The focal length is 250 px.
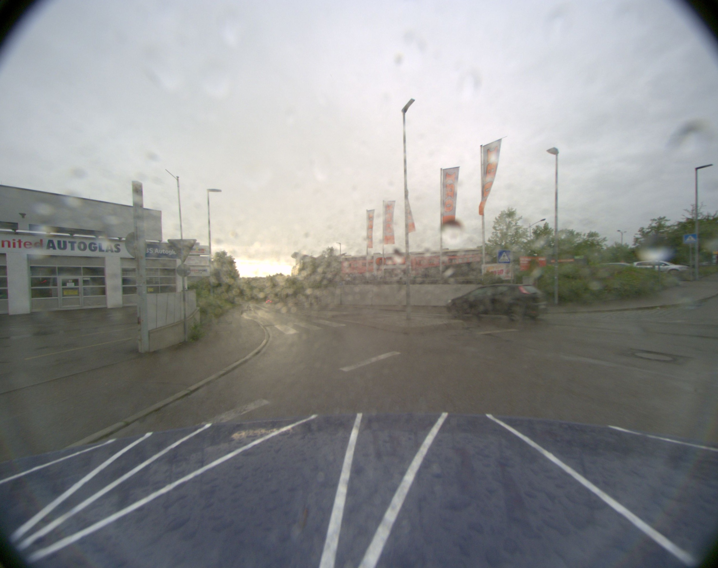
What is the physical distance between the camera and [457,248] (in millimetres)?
78905

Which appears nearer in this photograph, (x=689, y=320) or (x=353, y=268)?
(x=689, y=320)

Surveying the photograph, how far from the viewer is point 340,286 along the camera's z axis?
1302 inches

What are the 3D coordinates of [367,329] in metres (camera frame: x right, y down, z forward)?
(0.28, 1.68, 9.99)

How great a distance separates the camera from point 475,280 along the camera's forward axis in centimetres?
1671

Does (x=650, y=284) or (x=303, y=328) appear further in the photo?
(x=650, y=284)

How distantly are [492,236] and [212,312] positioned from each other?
35162 millimetres

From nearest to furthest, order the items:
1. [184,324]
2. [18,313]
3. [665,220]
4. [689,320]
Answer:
[184,324] → [689,320] → [18,313] → [665,220]

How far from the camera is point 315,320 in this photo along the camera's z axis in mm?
14780

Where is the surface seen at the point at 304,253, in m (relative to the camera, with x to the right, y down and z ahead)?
(-15.54, -9.22, 70.01)

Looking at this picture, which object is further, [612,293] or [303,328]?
[612,293]

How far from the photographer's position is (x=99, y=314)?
49.5 feet

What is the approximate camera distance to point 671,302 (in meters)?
11.9

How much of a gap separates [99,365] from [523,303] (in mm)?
12224

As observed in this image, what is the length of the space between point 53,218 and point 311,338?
110 feet

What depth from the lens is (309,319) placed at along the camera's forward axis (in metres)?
16.3

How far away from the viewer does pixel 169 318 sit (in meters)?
7.21

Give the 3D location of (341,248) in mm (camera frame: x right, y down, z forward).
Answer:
(-2493, -5033, 32995)

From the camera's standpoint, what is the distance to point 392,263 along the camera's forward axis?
6567 cm

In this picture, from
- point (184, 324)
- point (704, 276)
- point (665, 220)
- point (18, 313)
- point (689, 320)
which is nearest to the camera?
point (184, 324)

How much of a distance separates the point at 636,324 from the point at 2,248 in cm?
2989

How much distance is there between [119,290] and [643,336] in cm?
2661

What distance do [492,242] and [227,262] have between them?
199ft
